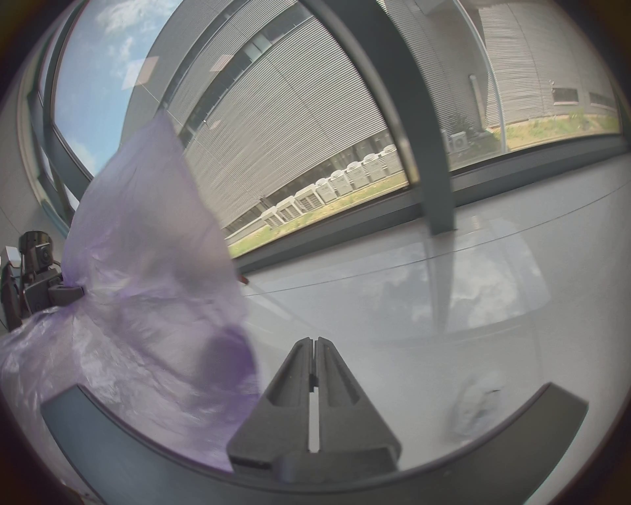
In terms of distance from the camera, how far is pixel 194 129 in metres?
0.408

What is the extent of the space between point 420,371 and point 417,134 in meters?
0.394

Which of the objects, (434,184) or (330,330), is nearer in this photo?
(434,184)

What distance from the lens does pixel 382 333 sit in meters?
0.316

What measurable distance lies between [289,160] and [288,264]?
0.379 m

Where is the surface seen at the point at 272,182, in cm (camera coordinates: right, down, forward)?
(-14.0, -23.4, 54.0)

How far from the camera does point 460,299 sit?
256 mm

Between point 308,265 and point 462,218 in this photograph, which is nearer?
point 462,218

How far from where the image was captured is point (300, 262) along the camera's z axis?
0.628m

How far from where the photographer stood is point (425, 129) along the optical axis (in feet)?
0.662

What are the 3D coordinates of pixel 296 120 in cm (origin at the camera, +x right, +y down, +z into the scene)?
(-4.5, -33.7, 36.9)

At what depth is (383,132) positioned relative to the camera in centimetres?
34.8

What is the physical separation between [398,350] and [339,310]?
0.170m

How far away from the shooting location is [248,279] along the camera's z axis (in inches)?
31.44

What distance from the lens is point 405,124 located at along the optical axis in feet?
0.681

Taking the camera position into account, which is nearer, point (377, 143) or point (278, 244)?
point (377, 143)

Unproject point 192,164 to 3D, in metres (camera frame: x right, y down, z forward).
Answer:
(-0.464, -0.336, 0.522)

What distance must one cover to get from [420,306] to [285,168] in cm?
50.9

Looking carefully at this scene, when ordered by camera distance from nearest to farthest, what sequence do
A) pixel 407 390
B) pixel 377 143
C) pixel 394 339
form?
pixel 407 390 < pixel 394 339 < pixel 377 143

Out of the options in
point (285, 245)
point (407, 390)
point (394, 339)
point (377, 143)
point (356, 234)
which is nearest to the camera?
point (407, 390)

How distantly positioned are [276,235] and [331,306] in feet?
1.413

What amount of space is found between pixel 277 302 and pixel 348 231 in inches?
13.18

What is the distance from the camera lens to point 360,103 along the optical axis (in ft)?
1.012
